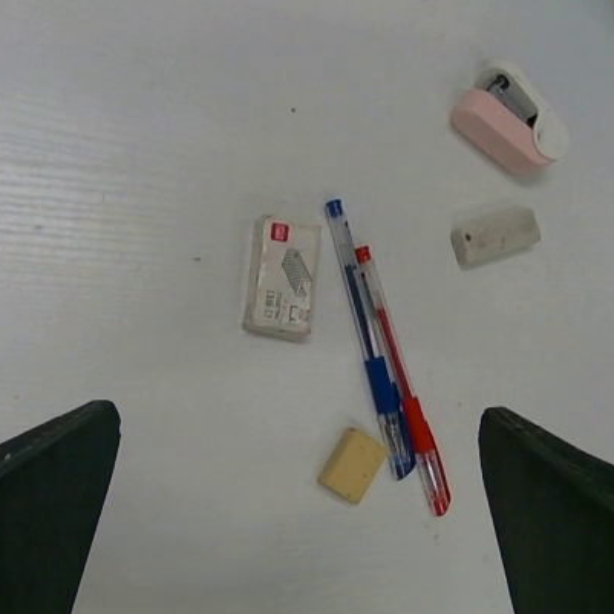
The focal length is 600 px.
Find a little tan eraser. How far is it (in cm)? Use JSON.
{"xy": [355, 461], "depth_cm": 29.8}
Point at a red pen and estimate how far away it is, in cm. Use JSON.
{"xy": [423, 444], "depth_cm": 31.8}
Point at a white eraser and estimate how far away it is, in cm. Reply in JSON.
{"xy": [284, 245], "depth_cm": 28.5}
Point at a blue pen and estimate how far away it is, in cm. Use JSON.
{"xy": [382, 388], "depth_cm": 31.1}
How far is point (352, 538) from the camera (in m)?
0.31
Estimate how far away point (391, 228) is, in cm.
32.5
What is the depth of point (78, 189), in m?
0.27
